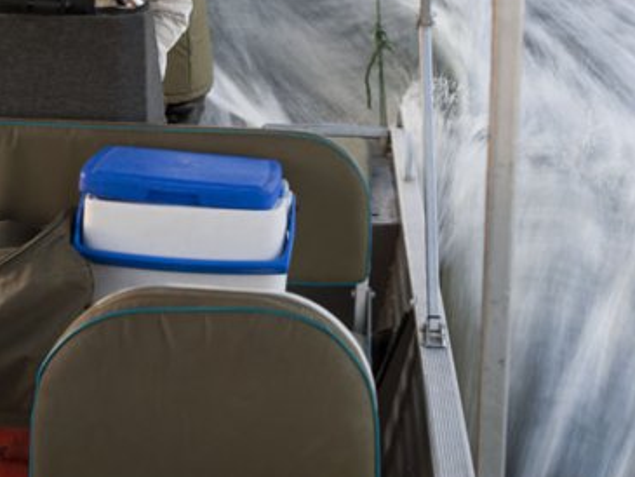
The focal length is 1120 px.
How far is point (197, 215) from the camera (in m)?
1.556
